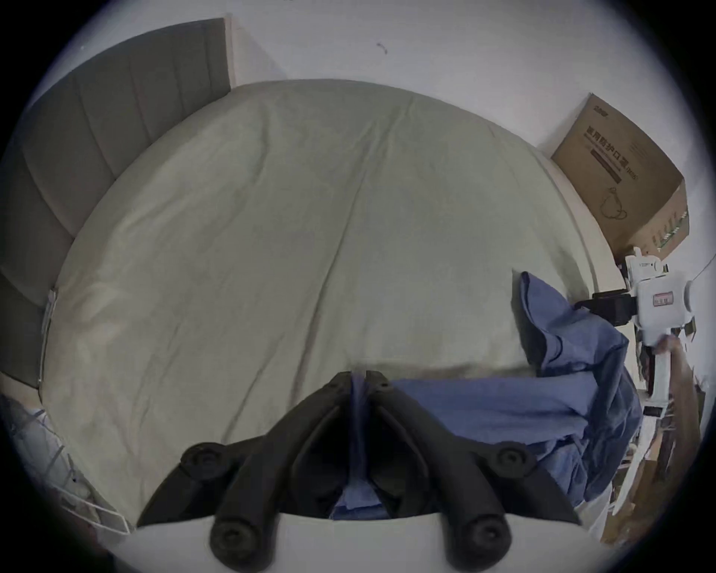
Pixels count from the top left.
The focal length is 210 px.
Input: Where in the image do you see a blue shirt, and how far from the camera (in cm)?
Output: 503,411, 13 centimeters
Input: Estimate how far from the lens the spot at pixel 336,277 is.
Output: 17 centimeters
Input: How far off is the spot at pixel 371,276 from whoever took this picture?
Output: 17 centimeters
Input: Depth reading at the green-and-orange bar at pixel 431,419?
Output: Not visible
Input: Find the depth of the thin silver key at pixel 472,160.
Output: No thin silver key visible
